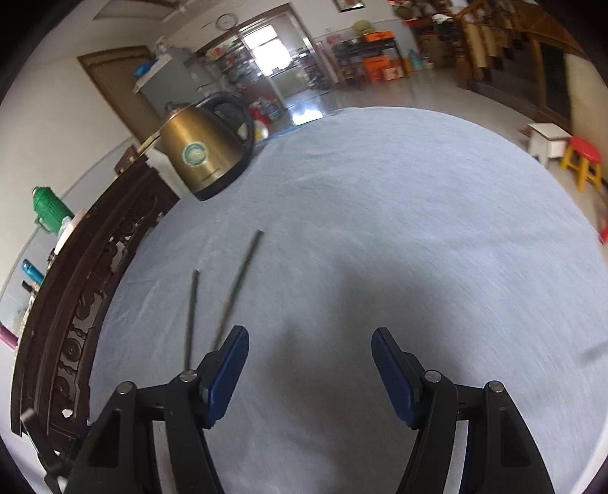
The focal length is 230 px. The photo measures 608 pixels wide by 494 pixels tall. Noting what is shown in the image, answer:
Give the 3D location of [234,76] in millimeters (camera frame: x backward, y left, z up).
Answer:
(-2940, 1303, 3400)

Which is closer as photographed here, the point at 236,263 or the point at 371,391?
the point at 371,391

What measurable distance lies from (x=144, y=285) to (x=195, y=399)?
1.348 feet

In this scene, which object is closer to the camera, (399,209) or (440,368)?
(440,368)

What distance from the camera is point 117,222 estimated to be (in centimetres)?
53.5

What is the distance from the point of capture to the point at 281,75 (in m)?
3.280

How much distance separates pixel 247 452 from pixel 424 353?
0.465 feet

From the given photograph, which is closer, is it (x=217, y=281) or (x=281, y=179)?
(x=217, y=281)

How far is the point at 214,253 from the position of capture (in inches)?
11.77

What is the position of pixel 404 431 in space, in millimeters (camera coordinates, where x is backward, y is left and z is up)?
(-101, -55, -93)

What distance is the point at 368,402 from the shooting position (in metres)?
0.121

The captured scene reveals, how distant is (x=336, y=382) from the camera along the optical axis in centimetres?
13.8

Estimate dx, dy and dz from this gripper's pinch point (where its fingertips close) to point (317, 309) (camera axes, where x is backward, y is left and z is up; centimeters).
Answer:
(-4.9, -0.6, 0.5)

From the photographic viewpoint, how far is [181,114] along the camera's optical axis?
0.339 metres

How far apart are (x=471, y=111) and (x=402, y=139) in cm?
207.2

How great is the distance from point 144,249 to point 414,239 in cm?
60.7

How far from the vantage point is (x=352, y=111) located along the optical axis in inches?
16.68

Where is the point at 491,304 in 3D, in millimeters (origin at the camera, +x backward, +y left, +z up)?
(-117, -121, -24)

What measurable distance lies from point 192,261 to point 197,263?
0.021 metres

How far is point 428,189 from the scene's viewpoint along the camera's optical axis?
0.653 feet

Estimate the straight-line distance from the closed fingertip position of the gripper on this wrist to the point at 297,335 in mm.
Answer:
45

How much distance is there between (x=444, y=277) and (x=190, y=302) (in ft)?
0.875

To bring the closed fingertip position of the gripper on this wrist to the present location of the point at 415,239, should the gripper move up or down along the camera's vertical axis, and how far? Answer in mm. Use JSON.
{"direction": "up", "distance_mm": 59}

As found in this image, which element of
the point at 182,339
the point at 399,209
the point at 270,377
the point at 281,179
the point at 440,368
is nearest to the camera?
the point at 440,368

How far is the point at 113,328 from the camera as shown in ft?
1.143

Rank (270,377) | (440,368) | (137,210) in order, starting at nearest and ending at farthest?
(440,368) < (270,377) < (137,210)

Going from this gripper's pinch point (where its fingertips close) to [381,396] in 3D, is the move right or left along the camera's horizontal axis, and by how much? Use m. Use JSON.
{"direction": "right", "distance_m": 0.043}
